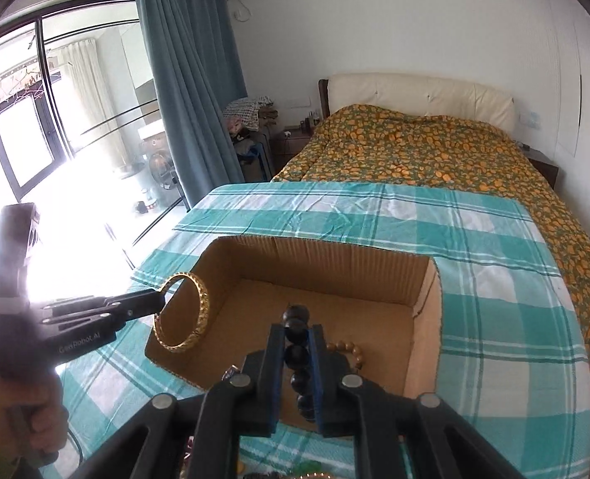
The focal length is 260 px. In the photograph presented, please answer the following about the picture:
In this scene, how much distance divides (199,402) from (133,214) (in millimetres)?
3236

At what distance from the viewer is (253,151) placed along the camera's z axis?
2172mm

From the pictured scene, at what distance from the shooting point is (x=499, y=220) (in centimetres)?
41.8

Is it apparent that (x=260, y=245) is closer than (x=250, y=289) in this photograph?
Yes

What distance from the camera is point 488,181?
110.0 centimetres

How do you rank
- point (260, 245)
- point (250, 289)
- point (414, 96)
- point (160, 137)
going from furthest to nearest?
point (160, 137) → point (414, 96) → point (250, 289) → point (260, 245)

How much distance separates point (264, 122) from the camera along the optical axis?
2.22 metres

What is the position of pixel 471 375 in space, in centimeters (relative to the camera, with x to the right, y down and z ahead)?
(21.0, 15.3, 21.4)

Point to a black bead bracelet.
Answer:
(297,354)

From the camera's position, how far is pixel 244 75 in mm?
2212

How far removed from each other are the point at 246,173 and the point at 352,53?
1.46 metres

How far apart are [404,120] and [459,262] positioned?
1748 mm

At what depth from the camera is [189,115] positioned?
4.979 feet

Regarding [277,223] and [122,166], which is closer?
[277,223]

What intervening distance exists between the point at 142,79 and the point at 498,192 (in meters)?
3.17

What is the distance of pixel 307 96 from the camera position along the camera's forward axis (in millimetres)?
2174

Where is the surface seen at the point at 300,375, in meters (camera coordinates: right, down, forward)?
(0.003, 0.064, 0.108)

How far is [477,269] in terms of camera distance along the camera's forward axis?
33.5cm
